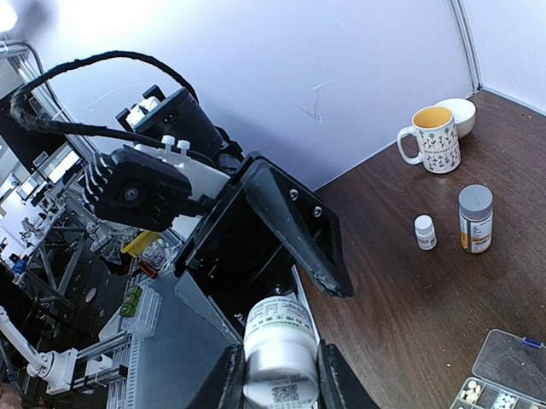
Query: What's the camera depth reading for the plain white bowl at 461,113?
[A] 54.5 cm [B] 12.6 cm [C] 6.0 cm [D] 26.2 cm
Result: A
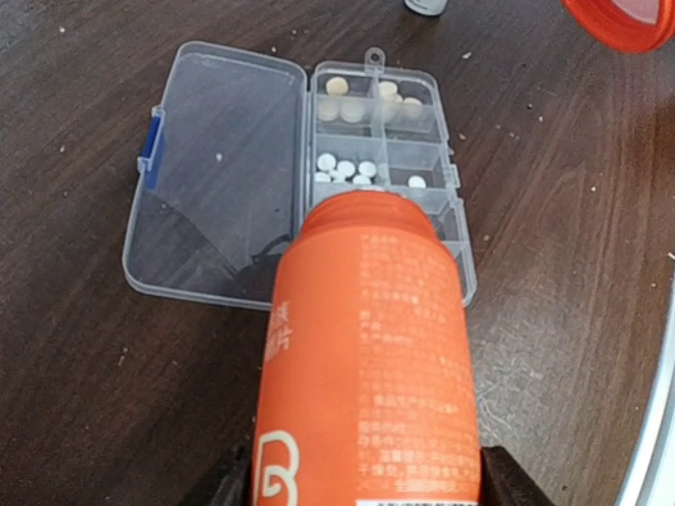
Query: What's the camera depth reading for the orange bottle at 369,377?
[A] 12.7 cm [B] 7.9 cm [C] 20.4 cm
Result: B
